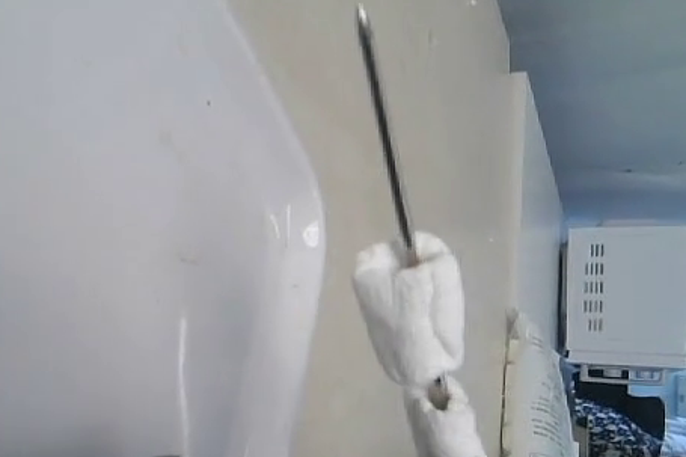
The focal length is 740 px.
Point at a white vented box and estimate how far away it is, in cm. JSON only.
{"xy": [627, 272], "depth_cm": 154.0}
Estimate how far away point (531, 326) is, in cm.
86.5
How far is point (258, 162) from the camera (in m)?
0.26
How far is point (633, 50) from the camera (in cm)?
114.7
